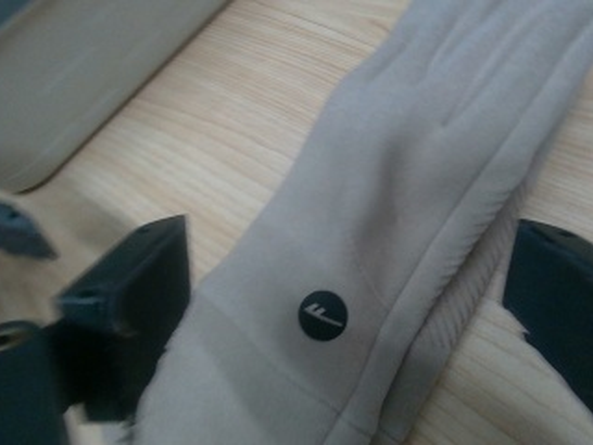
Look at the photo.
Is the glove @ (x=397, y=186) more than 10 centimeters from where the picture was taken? Yep
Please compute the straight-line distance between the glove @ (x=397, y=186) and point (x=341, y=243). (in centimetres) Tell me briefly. The vector from the glove @ (x=397, y=186) to point (x=341, y=243) has a length of 3.1 centimeters.
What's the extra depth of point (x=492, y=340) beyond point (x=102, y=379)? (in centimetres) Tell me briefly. The extra depth of point (x=492, y=340) over point (x=102, y=379) is 6.9 centimeters.
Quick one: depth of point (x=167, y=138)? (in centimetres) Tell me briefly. The depth of point (x=167, y=138) is 23.1 centimeters.
